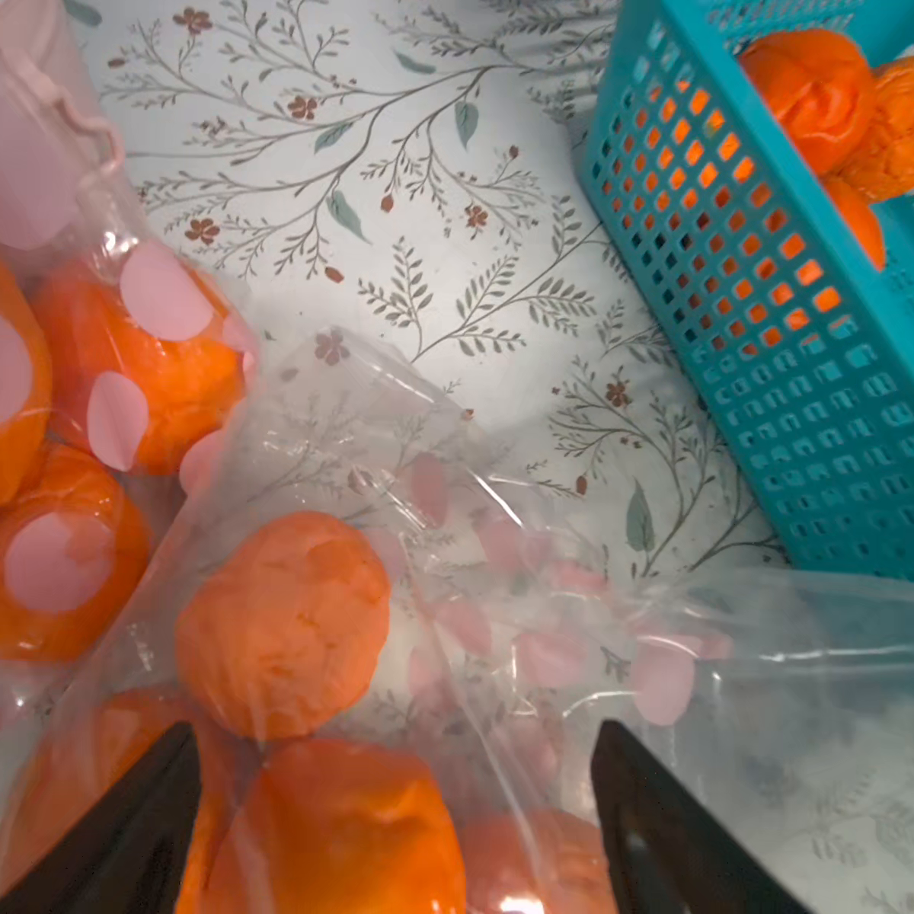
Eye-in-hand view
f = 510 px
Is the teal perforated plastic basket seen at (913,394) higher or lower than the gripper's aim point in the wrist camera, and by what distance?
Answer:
34 mm up
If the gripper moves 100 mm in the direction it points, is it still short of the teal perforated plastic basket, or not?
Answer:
no
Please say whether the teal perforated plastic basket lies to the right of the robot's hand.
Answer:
yes
